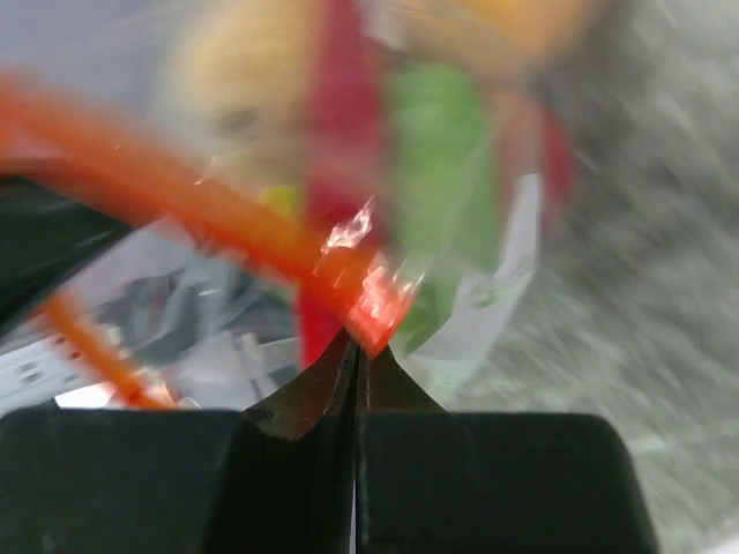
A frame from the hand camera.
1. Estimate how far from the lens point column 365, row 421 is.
About 35mm
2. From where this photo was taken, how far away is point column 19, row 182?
About 110mm
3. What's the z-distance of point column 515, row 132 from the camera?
About 219mm
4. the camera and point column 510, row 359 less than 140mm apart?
No
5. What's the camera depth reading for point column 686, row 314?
About 206mm
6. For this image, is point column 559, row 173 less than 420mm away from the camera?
Yes
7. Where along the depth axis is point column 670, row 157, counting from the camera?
About 191mm
